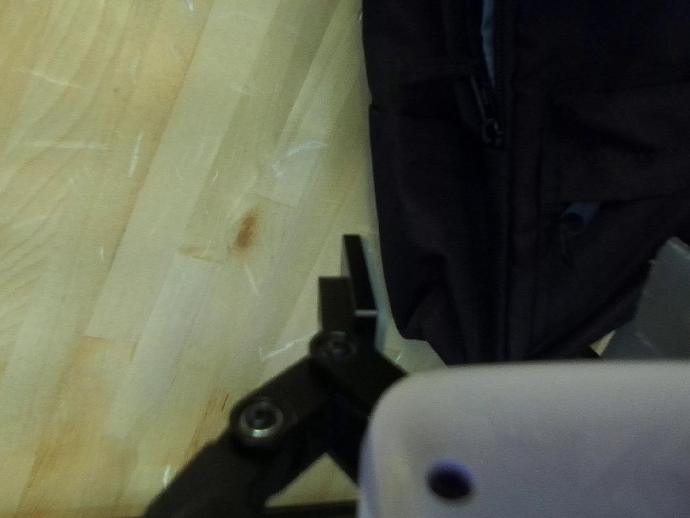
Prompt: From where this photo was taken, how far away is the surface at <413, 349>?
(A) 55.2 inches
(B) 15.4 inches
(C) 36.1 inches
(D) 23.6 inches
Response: B

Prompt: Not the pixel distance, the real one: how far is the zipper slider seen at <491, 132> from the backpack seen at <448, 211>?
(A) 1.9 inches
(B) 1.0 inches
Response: A

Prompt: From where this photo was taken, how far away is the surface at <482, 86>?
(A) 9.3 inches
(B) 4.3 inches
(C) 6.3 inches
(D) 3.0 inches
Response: A

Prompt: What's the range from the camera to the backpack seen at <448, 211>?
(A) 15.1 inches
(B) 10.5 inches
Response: B

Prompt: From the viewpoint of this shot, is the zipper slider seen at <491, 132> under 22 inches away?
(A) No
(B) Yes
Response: B

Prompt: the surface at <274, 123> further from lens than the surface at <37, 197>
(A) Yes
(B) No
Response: A

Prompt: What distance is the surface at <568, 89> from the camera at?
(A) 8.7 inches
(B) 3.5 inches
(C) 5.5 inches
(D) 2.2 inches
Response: A

